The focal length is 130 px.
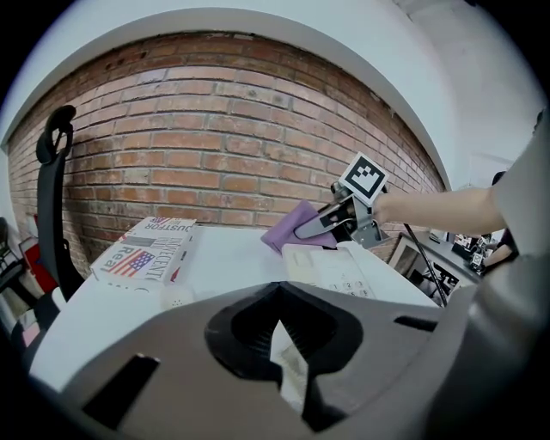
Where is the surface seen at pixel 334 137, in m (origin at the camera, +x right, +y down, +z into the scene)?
(0.225, -0.314, 0.428)

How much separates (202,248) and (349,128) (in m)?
0.675

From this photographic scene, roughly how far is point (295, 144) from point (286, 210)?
0.234m

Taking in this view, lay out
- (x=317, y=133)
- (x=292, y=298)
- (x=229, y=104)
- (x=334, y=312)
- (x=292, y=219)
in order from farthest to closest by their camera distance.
(x=317, y=133) > (x=229, y=104) > (x=292, y=219) > (x=292, y=298) > (x=334, y=312)

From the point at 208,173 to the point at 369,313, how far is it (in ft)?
1.480

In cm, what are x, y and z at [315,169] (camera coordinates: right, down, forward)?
(14.7, -18.5, 45.5)

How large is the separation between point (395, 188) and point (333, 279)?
832 millimetres

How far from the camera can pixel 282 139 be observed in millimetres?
387

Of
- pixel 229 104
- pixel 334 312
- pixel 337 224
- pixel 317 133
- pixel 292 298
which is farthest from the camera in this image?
pixel 317 133

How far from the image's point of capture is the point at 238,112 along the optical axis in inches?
12.66

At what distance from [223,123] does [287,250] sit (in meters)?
0.403

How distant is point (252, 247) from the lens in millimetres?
358

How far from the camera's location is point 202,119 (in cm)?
30.2

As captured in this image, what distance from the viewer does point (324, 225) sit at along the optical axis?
8.62 inches

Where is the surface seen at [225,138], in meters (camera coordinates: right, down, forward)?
(-0.154, -0.245, 0.343)

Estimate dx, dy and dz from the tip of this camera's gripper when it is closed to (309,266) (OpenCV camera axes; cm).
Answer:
(5.2, 3.3, 11.2)

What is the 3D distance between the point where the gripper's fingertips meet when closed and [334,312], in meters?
0.060

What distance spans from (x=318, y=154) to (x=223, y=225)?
431mm

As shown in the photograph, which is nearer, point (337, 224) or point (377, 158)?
point (337, 224)

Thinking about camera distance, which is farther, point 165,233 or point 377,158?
point 377,158

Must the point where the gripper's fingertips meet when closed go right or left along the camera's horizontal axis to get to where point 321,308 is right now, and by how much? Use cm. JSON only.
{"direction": "right", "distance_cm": 1.7}

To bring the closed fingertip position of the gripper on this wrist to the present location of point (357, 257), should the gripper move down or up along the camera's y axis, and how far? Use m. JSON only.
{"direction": "down", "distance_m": 0.075}

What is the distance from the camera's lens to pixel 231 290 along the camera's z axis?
0.690 ft

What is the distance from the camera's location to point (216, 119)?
0.313 m

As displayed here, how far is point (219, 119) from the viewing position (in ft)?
1.034

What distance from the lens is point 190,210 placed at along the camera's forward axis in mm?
386

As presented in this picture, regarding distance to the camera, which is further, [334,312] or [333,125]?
[333,125]
